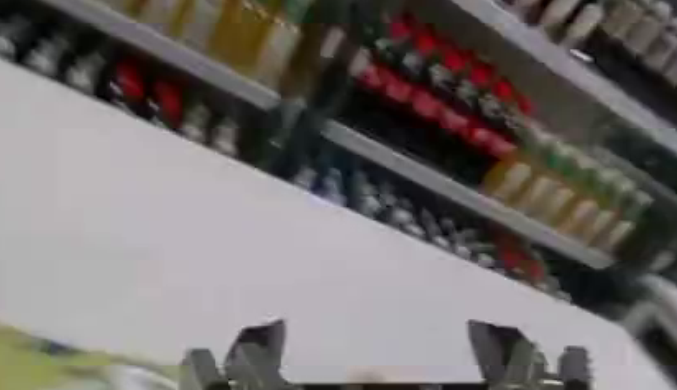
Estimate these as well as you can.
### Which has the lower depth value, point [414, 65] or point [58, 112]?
Point [58, 112]

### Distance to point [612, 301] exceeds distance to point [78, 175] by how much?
998 mm

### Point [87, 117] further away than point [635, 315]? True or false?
False

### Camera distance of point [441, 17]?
1343 mm

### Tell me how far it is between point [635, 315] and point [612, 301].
119 mm

